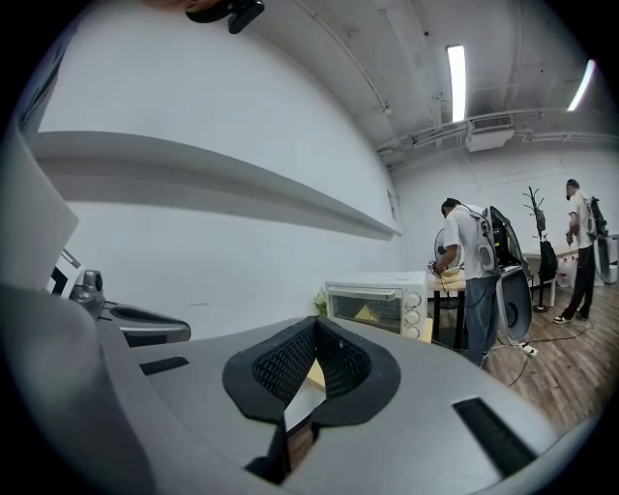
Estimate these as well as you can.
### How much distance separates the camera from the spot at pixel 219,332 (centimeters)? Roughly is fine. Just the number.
45

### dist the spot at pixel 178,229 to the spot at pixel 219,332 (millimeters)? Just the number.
404

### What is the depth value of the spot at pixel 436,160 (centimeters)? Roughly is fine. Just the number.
226

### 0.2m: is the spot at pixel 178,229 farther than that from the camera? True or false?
true

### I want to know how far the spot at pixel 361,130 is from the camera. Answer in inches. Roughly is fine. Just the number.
74

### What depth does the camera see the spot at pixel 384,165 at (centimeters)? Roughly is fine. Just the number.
263

